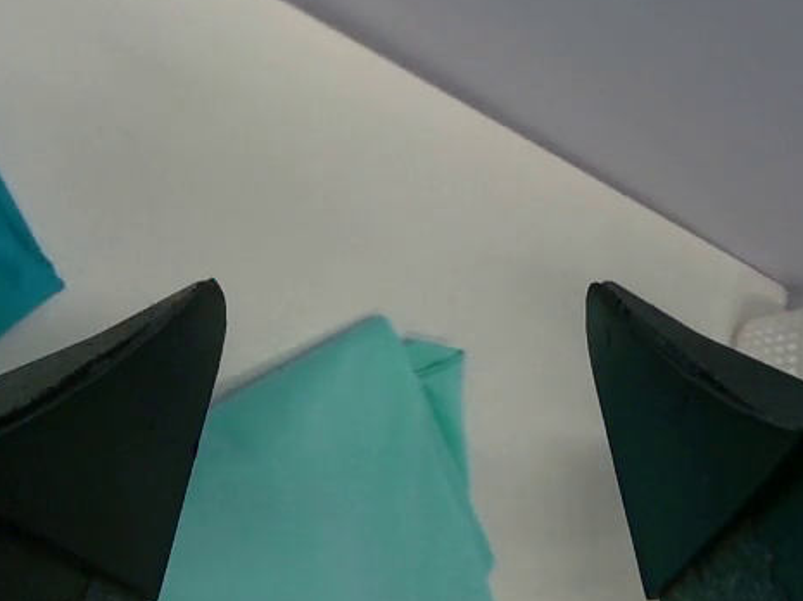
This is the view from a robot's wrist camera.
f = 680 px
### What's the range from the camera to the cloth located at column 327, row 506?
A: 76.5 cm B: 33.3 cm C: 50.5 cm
B

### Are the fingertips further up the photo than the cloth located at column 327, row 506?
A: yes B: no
A

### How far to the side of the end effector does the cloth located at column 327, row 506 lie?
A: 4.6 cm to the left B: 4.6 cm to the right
A

